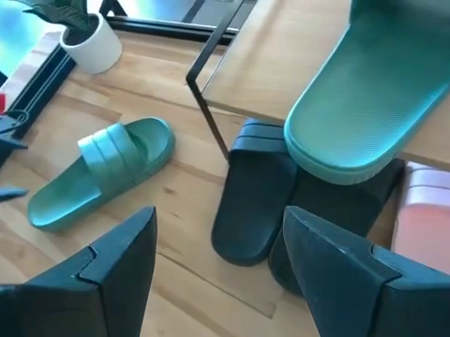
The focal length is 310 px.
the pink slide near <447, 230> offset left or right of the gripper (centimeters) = right: 23.1
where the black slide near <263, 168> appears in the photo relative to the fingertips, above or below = above
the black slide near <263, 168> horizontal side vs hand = right
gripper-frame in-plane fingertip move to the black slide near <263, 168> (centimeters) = right: 6.8, then down: 7.7
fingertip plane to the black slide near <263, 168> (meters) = 0.259
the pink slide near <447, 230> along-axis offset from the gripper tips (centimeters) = 15.9
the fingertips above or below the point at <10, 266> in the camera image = above
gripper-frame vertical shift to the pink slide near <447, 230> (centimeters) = down: 10.4
